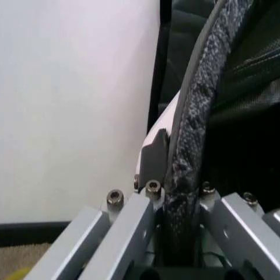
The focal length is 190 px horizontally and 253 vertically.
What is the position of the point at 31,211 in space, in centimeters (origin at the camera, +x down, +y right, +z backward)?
(12.3, -24.9, -44.8)

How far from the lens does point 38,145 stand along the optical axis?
39.9 centimetres

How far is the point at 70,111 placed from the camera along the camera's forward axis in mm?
386

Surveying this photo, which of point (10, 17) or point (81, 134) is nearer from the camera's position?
point (10, 17)

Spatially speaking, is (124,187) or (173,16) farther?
(124,187)

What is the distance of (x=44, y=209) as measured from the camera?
1.485 feet

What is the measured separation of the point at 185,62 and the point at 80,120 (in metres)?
0.226

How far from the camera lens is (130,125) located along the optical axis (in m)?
0.418

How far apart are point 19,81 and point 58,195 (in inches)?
7.89

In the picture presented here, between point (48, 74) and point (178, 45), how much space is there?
23.9cm

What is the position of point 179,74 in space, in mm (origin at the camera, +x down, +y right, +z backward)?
(-91, 74, -352)

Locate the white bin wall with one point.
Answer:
[163,122]

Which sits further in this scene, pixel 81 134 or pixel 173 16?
pixel 81 134

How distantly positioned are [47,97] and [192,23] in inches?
11.26

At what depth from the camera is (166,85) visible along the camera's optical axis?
14.04 inches

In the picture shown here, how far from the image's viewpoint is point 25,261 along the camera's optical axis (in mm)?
447

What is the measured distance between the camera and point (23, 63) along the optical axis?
0.344m

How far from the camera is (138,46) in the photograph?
366 millimetres
